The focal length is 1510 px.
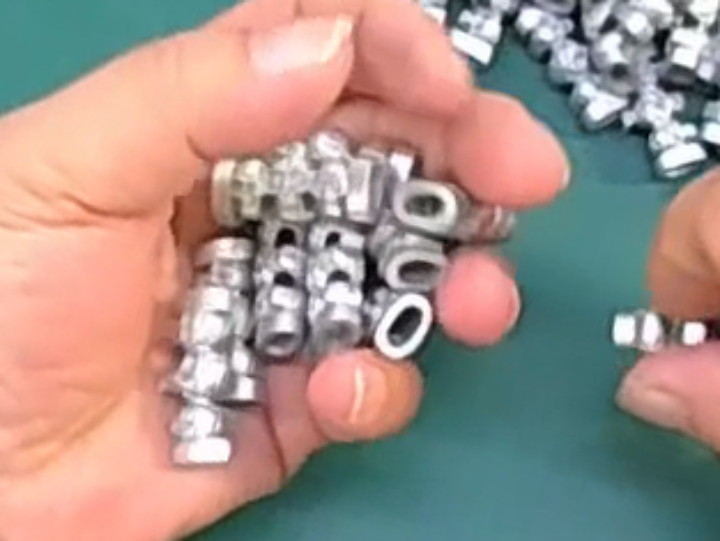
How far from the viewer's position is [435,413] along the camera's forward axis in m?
0.309

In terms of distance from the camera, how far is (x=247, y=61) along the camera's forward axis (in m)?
0.221

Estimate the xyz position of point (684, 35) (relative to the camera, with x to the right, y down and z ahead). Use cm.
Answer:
(6.8, -4.9, 31.5)

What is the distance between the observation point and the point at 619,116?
321mm

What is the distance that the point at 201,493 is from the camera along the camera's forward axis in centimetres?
25.9

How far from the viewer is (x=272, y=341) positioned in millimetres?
256

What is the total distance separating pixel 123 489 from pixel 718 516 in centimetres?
12.1

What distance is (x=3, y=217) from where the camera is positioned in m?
0.226

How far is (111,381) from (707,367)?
0.321 feet

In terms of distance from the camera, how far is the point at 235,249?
268 mm

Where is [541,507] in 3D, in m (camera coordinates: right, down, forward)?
(0.037, 0.048, 0.300)

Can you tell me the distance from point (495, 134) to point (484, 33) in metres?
0.089

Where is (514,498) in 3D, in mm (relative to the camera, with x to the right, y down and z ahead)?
(31, 46, 301)

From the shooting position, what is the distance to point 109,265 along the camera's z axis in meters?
0.232

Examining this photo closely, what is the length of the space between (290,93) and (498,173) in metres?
0.040

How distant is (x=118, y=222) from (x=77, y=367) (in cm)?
2.4

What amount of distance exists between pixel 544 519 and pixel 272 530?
5.4cm

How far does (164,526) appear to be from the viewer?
25.6 cm
